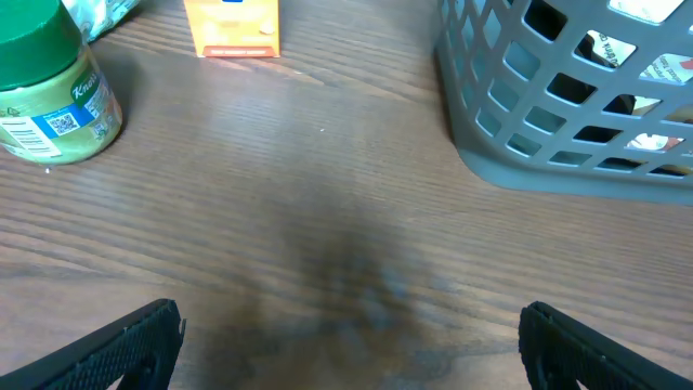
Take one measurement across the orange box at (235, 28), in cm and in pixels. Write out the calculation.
Physical size ~ 6.6 cm
Edges: (191, 28), (278, 28)
Size in pixels = 278 - 191 = 87 px
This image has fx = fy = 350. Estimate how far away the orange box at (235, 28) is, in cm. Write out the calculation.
Depth = focal length * physical size / size in pixels = 350 * 6.6 / 87 = 26.6 cm
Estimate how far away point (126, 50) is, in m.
0.280
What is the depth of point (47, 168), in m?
0.214
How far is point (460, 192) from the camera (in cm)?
25.0
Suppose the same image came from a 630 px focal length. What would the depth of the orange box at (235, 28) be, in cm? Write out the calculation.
Depth = focal length * physical size / size in pixels = 630 * 6.6 / 87 = 47.8 cm
